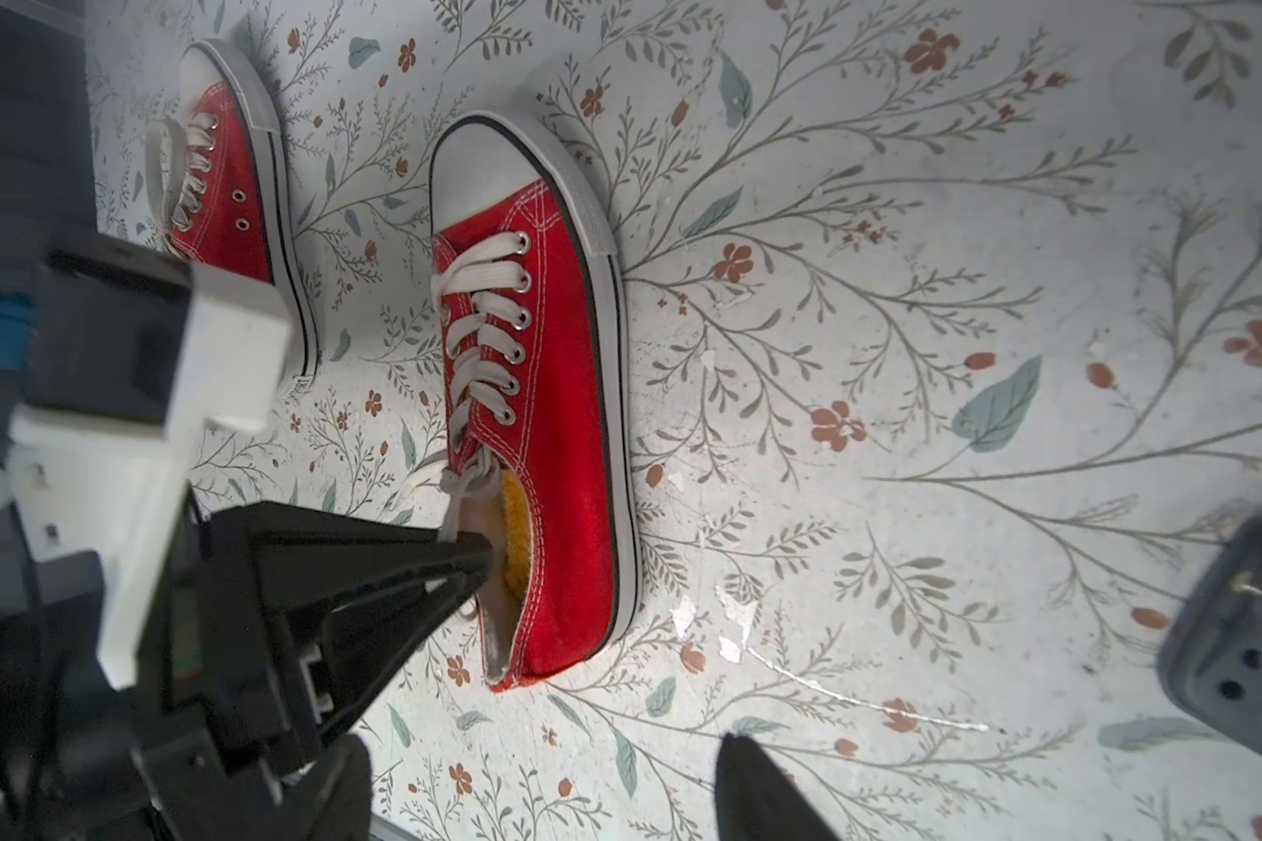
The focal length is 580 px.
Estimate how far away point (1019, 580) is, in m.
0.196
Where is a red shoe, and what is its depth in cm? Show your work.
Location: (525, 287)
Edge pixels: (447, 403), (625, 392)
Apparent size = √((625 - 447)² + (403 - 392)²) = 178 px
Actual size ≈ 8.1 cm
Distance = focal length × actual size / apparent size = 580 × 8.1 / 178 = 26.4 cm
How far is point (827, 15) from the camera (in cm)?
22.2
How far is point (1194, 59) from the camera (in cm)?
16.8
